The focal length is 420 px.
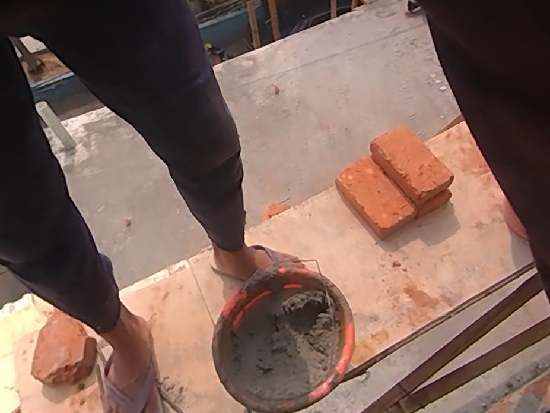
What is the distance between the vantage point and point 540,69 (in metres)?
0.146

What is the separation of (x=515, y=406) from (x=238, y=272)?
1.326 m

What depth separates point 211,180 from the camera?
2.061ft

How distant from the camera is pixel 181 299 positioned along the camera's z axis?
974 millimetres

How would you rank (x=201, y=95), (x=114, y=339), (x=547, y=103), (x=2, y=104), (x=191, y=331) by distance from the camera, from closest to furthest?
(x=547, y=103), (x=2, y=104), (x=201, y=95), (x=114, y=339), (x=191, y=331)

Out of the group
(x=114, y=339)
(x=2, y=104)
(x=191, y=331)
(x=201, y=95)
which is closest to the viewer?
(x=2, y=104)

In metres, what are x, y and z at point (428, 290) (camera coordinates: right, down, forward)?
(0.338, 0.185, 0.906)

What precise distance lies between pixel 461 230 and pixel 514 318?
1239 millimetres

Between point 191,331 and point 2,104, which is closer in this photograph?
point 2,104

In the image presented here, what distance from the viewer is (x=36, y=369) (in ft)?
2.889

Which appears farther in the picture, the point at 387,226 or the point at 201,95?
the point at 387,226

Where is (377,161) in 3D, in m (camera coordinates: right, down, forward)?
(0.253, -0.110, 1.025)

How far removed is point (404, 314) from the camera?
88.1cm

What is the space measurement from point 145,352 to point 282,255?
0.338 m

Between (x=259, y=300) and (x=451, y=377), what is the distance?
63.1 cm

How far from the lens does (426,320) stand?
87.2cm

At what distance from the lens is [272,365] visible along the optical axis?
0.775m

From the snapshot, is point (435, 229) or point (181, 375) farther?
point (435, 229)

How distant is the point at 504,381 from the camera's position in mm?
1812

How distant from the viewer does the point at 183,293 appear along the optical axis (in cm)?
97.5

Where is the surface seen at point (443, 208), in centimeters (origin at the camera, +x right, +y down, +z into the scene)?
(41.2, 0.6, 100.2)

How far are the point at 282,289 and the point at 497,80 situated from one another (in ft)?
2.286

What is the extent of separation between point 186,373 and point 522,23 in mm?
883
